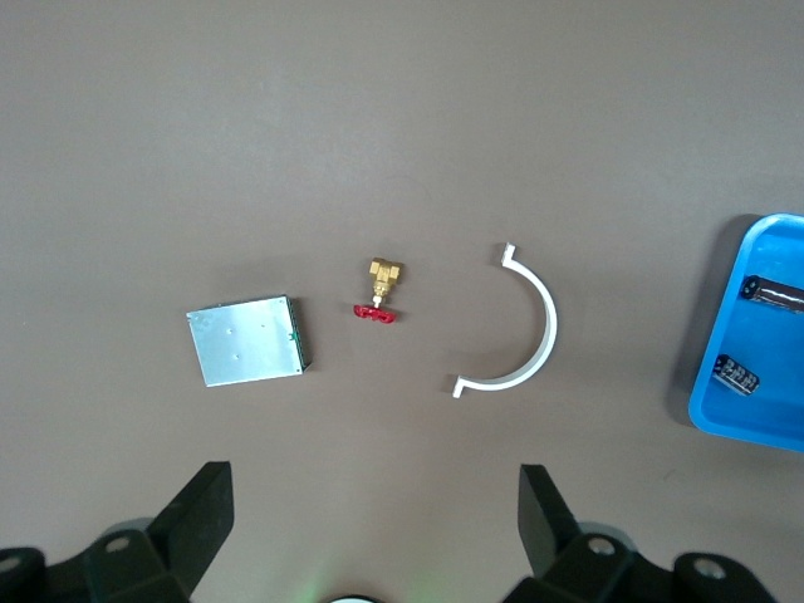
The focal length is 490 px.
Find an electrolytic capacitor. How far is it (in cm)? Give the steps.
Pixel: (726, 371)
Edge pixels: (715, 363), (755, 389)
Size in pixels = √((755 − 715)² + (389 − 363)²) = 48 px
True size ≈ 5.2 cm
Depth = focal length × true size ÷ size in pixels = 490 × 5.2 ÷ 48 = 53.1 cm
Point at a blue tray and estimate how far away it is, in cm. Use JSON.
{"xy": [760, 336], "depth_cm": 57.5}
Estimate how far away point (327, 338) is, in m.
0.626
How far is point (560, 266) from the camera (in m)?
0.582
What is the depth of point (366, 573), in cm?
69.4
